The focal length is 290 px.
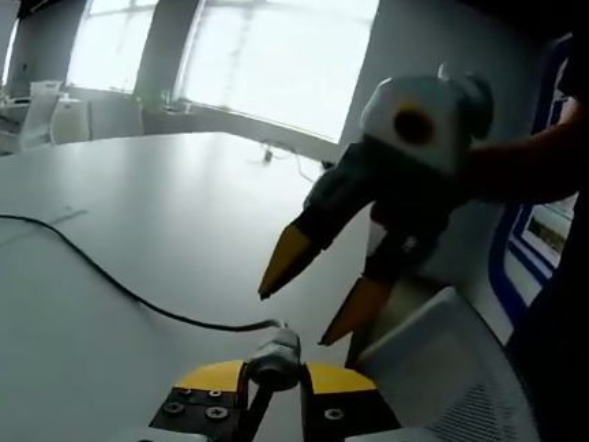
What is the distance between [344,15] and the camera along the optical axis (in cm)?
214.7

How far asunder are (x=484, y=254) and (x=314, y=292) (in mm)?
2246

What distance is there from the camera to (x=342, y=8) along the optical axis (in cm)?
212.7

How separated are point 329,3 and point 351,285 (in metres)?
2.705

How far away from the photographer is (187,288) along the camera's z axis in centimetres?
40.6

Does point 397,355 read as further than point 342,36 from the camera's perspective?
No

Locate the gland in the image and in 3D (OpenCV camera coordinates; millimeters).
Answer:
[273, 358], at (-7, 52, 100)

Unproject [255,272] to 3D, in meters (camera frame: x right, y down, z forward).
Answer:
(-0.069, 0.091, 0.506)

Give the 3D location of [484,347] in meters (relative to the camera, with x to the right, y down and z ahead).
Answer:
(0.193, 0.122, 0.223)

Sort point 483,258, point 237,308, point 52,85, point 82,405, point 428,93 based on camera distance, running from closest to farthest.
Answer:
point 428,93
point 82,405
point 237,308
point 483,258
point 52,85

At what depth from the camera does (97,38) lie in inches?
118.66

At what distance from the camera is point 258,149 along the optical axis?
178.0cm

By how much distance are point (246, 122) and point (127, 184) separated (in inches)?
83.48

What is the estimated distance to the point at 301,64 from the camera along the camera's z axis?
7.883 feet

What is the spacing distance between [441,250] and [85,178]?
2.496 metres

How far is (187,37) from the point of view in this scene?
259.6 centimetres

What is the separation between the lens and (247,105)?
8.750 feet

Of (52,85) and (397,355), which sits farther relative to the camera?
(52,85)
